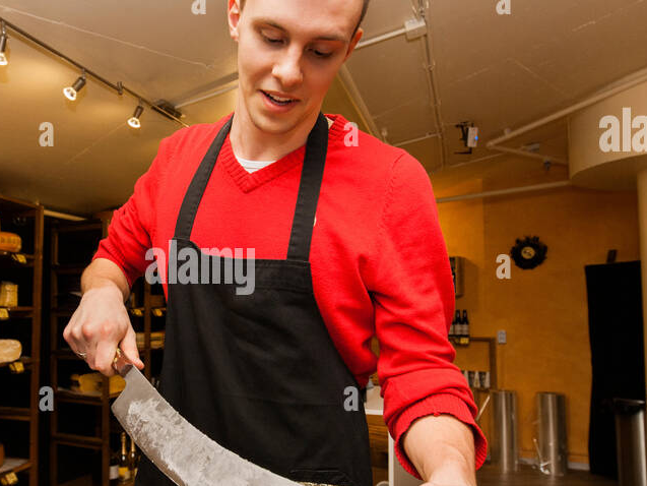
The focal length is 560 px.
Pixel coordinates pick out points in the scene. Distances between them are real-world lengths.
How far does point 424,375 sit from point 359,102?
3525 mm

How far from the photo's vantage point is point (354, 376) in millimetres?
1078

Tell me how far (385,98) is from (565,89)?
1.24 metres

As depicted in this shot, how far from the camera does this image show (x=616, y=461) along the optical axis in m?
6.11

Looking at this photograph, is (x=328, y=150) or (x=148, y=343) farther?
(x=148, y=343)

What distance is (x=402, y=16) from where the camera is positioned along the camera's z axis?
3.19 meters

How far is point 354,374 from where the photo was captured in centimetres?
108

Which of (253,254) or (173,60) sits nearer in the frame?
(253,254)

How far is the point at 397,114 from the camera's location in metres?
4.71

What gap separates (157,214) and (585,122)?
4.51 meters

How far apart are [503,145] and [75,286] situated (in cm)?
412

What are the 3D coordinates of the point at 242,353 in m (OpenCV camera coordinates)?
(-0.16, 0.21, 1.03)

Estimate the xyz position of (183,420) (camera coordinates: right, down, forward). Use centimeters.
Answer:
(-23, 29, 86)

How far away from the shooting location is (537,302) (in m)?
7.04

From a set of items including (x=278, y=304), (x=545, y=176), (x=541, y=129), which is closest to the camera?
(x=278, y=304)

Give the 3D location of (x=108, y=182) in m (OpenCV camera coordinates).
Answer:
(-1.85, -0.52, 4.58)

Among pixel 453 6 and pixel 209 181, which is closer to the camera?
pixel 209 181

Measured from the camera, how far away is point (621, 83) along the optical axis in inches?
179

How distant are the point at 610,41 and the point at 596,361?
3703 mm

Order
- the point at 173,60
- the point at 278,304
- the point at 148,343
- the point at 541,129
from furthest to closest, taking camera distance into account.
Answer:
the point at 541,129 → the point at 148,343 → the point at 173,60 → the point at 278,304

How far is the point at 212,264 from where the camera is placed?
1.04 metres

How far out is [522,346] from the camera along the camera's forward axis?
7.00m

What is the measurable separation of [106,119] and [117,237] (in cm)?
249
